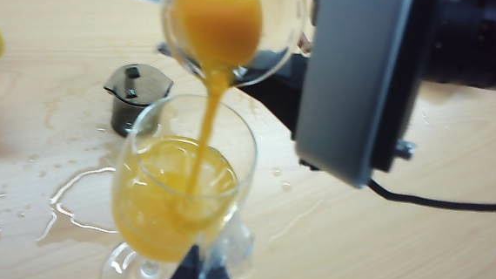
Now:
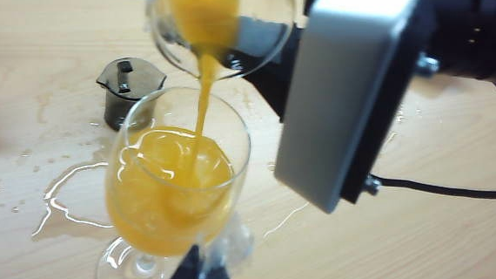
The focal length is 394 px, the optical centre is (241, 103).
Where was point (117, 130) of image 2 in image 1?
[123, 135]
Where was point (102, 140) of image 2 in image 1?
[108, 146]
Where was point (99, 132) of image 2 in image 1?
[106, 137]
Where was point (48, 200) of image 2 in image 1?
[53, 205]
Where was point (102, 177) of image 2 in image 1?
[108, 182]
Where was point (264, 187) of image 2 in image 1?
[269, 193]
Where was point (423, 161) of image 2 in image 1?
[429, 168]
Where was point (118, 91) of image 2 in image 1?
[125, 96]
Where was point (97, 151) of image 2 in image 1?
[104, 156]
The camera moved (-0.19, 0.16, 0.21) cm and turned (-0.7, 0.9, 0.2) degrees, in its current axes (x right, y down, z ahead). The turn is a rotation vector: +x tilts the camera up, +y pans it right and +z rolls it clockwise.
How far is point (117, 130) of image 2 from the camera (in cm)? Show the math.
In image 1: (123, 135)
Lens distortion: small
With the camera's turn undone = (123, 135) rotated by (0.7, -0.9, -0.2) degrees = (116, 131)
Parallax in x = 116 - 117 = -1 px, too small to triangulate
Estimated depth ≈ 42.1 cm
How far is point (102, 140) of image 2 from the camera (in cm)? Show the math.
In image 1: (108, 146)
Lens distortion: small
With the camera's turn undone = (108, 146) rotated by (0.7, -0.9, -0.2) degrees = (101, 142)
Parallax in y = 142 - 140 = 2 px, too small to triangulate
Estimated depth ≈ 40.9 cm
